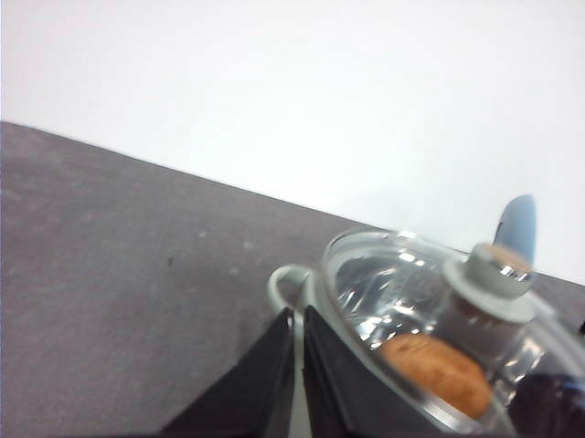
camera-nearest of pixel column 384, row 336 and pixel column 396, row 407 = pixel column 396, row 407
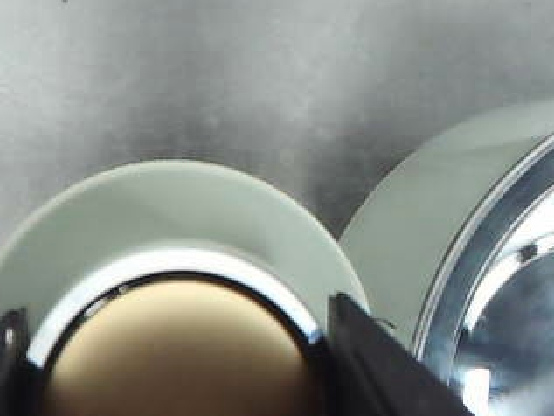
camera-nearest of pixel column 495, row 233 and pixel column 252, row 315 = pixel column 252, row 315
